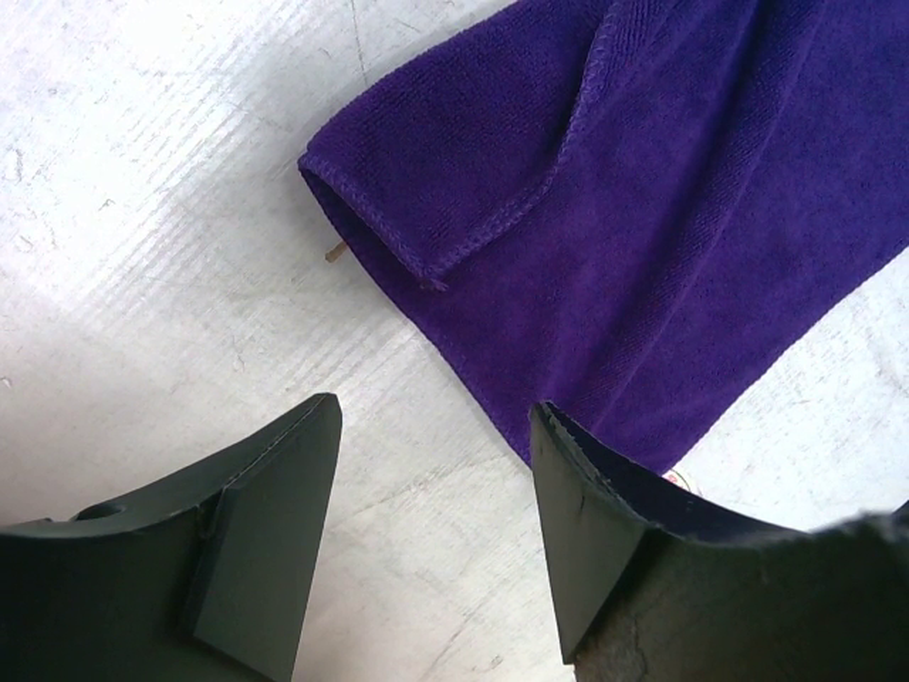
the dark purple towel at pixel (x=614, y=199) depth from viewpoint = 202 millimetres
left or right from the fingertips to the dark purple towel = Right
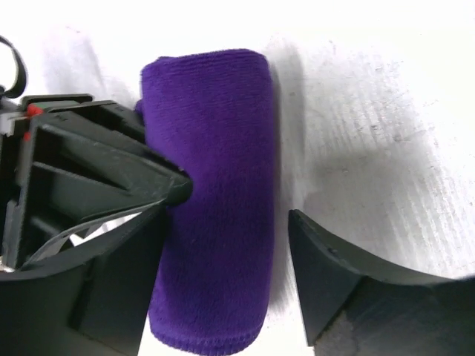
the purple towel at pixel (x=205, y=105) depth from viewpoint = 132 millimetres
